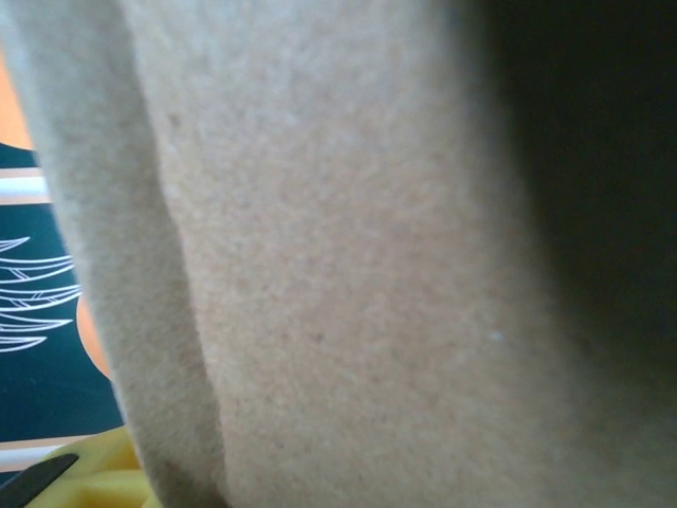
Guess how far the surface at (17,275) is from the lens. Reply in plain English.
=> Approximately 472 mm.
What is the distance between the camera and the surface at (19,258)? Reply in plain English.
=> It's about 470 mm away.
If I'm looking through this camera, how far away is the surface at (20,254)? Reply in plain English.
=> Looks like 469 mm.
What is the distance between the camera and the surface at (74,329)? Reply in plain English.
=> Around 486 mm.
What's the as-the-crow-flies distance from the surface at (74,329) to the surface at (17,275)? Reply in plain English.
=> approx 87 mm
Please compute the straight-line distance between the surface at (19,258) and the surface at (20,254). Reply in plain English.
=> That's roughly 5 mm.
